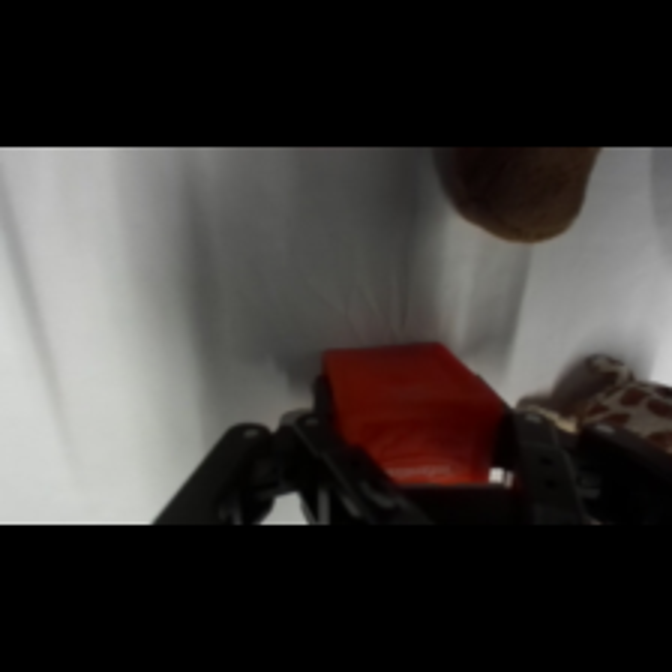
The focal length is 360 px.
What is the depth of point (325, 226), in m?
0.14
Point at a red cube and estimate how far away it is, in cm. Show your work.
Position in the image: (406, 403)
Endpoints: (334, 414), (502, 414)
Size in pixels = 502 - 334 = 168 px
Physical size ≈ 5.4 cm
Distance from the camera = focal length × physical size / size in pixels = 360 × 5.4 / 168 = 11.6 cm
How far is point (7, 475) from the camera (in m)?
0.16
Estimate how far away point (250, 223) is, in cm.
13.9
